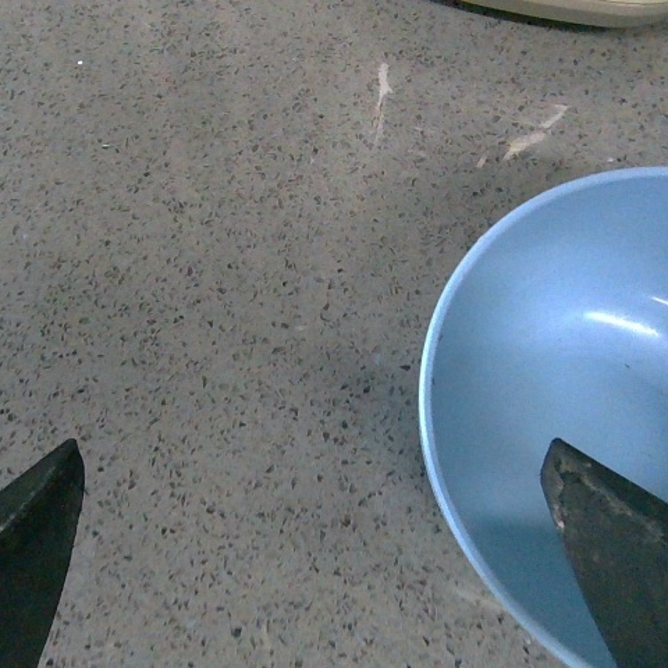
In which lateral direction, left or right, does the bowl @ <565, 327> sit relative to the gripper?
The side of the gripper that the bowl @ <565, 327> is on is the right.
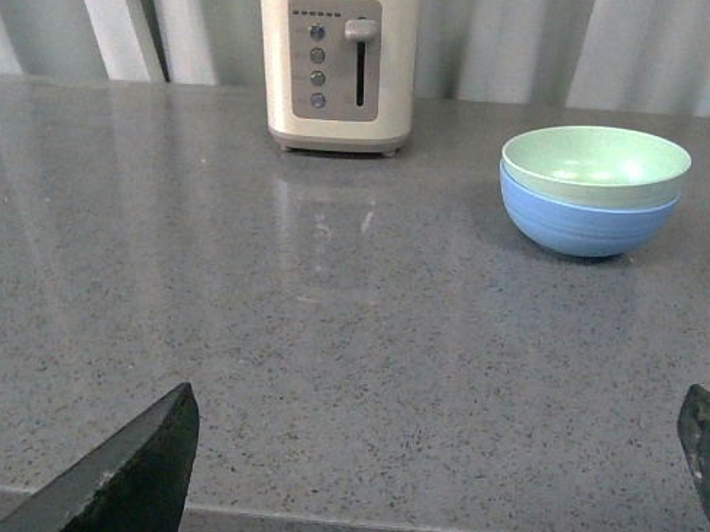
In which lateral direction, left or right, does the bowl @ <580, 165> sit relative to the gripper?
The side of the gripper that the bowl @ <580, 165> is on is the right.
